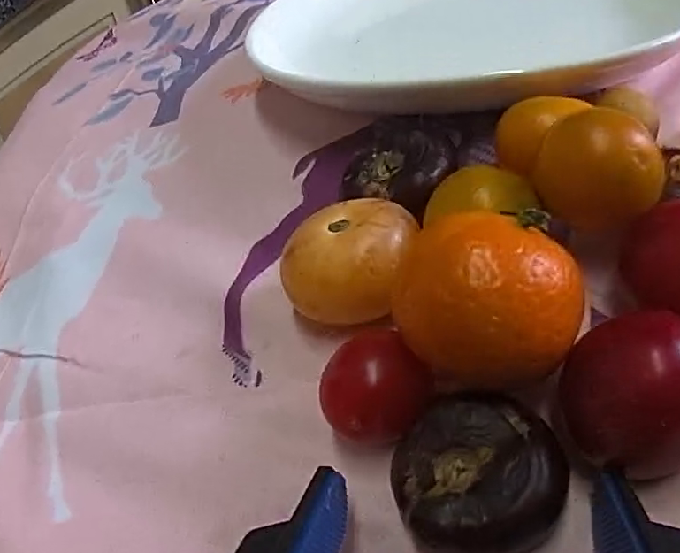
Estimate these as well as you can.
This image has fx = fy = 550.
Is the surface at <58, 203> out past 600 mm from the camera?
no

Estimate the distance between the camera and the surface at <568, 297>. Answer in millimetres.
111 mm.

What's the 3D distance the surface at <568, 297> to the surface at <425, 449>? Answer in millimetres.
46 mm

Which one is more distant from the lens: the surface at <425, 449> or the surface at <405, 84>?
It would be the surface at <405, 84>.

Find the depth of the surface at <407, 291>. Answer in millimetres.
Somewhere near 122 mm.

What's the z-distance of the surface at <176, 65> from the camera? Answer in millimetres.
That's 407 mm.

